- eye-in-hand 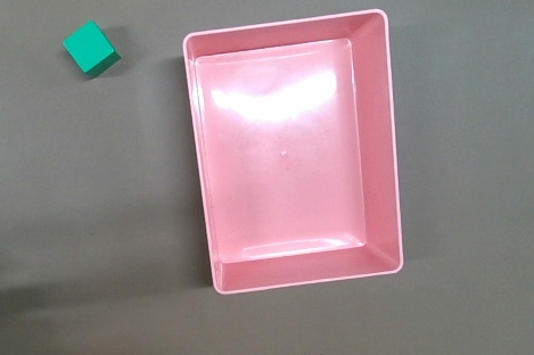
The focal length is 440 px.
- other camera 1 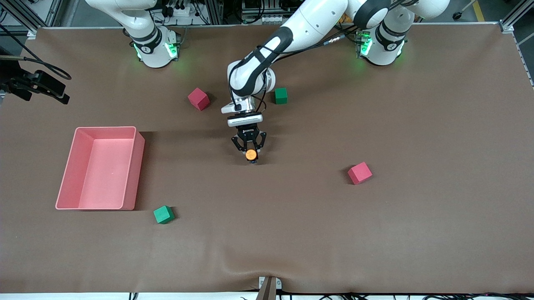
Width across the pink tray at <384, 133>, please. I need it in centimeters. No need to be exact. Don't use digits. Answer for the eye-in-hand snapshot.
Twenty-six centimetres.

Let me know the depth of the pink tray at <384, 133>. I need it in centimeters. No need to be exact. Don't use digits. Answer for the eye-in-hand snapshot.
Fifty-five centimetres.

